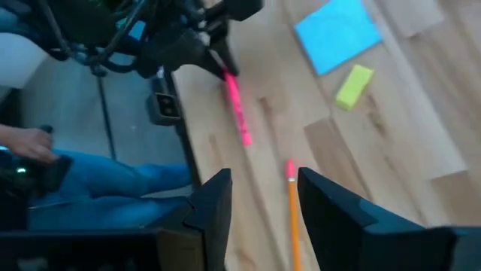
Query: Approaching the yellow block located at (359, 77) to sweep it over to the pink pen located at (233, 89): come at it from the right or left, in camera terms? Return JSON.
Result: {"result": "right"}
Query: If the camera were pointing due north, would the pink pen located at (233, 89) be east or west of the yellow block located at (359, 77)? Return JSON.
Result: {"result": "west"}
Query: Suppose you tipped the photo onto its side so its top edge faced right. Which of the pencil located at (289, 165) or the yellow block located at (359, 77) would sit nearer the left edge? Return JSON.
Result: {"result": "the pencil"}
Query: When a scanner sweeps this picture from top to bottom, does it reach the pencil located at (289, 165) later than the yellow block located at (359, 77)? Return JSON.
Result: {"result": "yes"}
